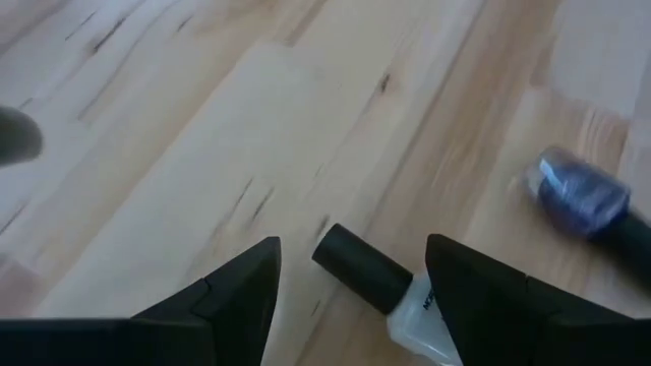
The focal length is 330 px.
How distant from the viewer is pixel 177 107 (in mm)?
161

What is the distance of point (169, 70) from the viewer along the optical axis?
171 mm

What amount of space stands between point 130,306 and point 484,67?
0.18m

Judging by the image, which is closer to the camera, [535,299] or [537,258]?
[535,299]

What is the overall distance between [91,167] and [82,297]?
59 millimetres

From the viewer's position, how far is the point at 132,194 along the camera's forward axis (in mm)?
144

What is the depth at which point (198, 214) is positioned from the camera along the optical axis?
0.14 meters

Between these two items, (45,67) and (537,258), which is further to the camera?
(45,67)

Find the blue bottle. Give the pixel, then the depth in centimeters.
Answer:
(578, 195), 11.4 centimeters

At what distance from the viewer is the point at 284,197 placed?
5.43 inches

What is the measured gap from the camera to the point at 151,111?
162 mm

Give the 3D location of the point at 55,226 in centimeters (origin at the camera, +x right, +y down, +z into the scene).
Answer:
(-11.8, 1.7, 14.1)

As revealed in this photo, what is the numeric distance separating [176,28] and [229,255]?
13.6 cm

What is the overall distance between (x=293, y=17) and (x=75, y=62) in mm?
122

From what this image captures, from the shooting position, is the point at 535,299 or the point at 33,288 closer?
the point at 535,299

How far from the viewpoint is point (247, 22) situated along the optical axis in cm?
18.1

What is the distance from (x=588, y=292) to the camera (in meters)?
0.12

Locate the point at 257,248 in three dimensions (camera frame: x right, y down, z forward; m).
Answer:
(-0.020, 0.018, 0.093)
